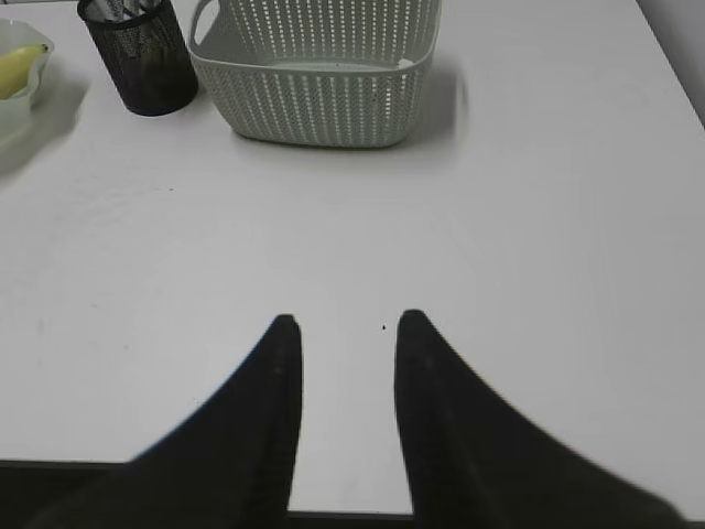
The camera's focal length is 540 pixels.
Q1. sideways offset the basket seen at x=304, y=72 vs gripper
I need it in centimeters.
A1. 2.7 centimeters to the left

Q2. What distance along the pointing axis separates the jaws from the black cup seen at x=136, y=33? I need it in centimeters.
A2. 40.3 centimeters

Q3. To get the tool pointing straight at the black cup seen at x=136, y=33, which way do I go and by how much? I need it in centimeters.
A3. 17.4 centimeters to the left, 4.4 centimeters up

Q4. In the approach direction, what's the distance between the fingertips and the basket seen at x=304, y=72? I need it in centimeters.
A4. 32.3 centimeters

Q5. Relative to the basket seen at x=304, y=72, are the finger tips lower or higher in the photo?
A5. lower

